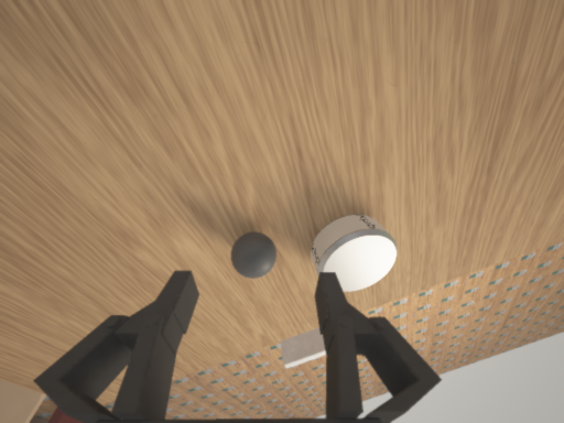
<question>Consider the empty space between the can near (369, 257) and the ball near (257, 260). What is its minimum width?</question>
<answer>4.2 cm.</answer>
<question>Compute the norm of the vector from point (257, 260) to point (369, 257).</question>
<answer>11.2 cm.</answer>
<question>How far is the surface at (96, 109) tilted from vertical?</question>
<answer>90°.</answer>
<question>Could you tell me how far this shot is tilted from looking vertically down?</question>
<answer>32°.</answer>
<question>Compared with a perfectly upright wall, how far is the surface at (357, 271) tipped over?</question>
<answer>90°.</answer>
